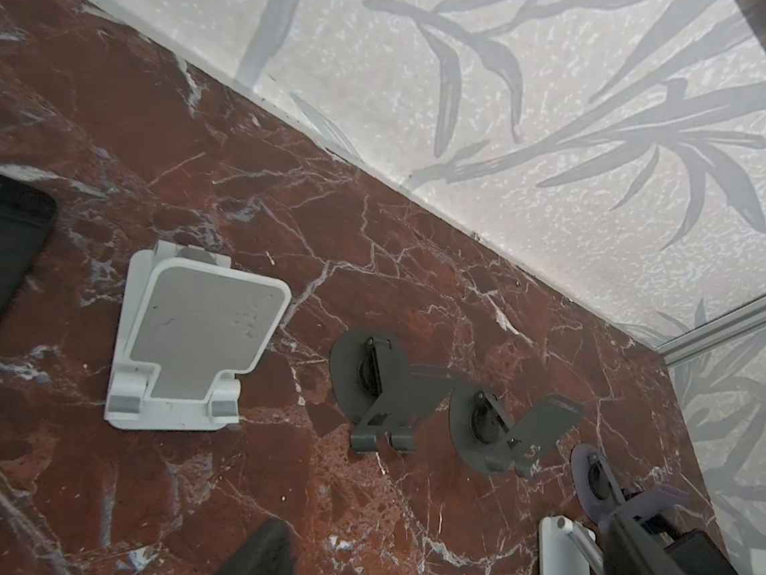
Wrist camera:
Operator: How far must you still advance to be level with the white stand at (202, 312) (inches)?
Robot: I'd say 5.5 in.
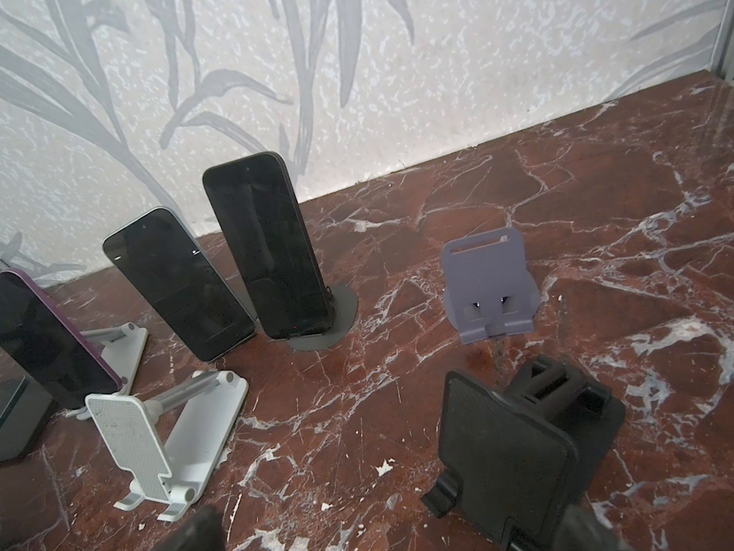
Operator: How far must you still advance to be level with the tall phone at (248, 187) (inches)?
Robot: I'd say 9.1 in.
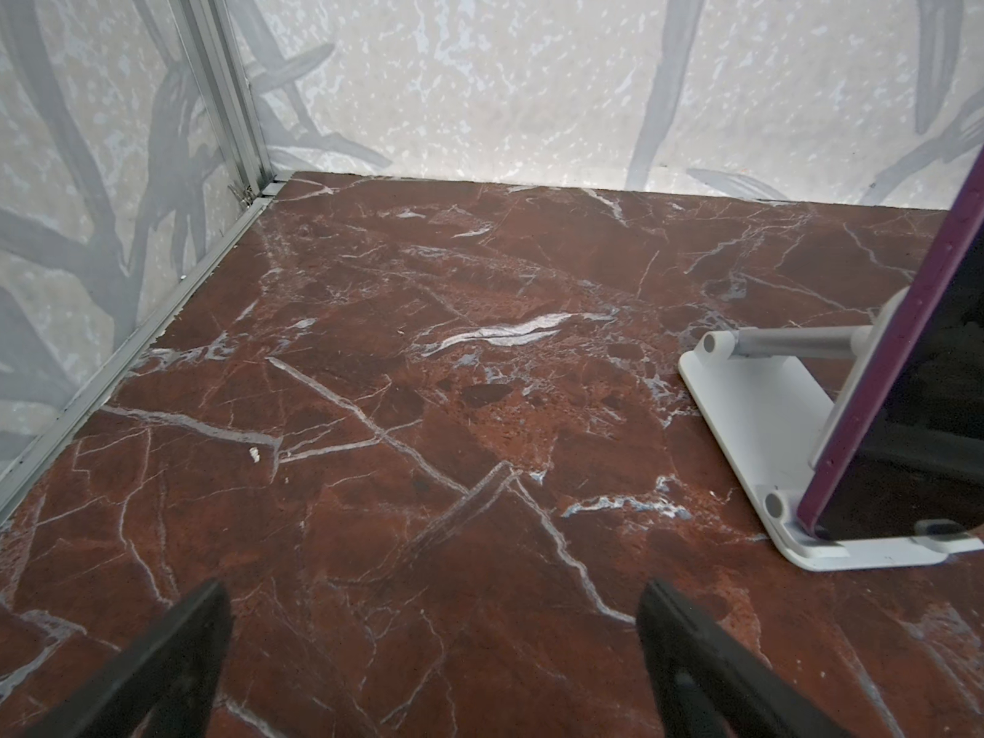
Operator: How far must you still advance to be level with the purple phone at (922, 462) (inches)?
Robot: I'd say 1.9 in.
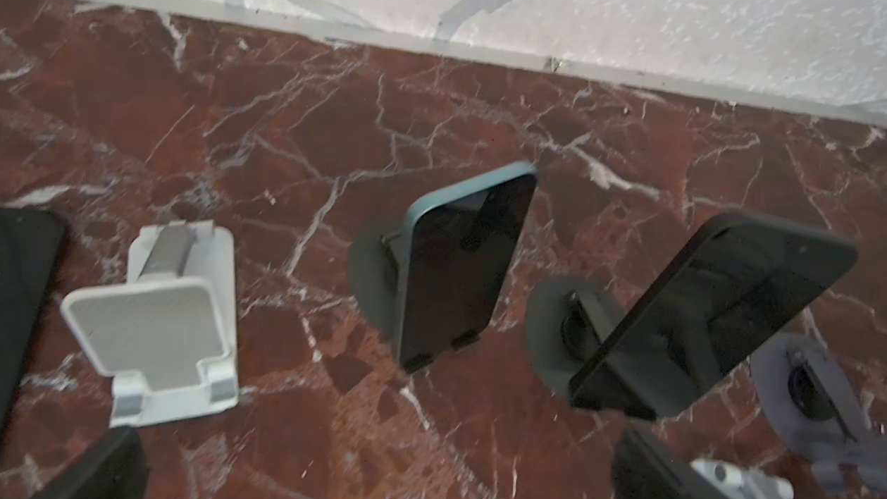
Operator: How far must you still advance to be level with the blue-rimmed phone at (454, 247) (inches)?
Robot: I'd say 5.3 in.
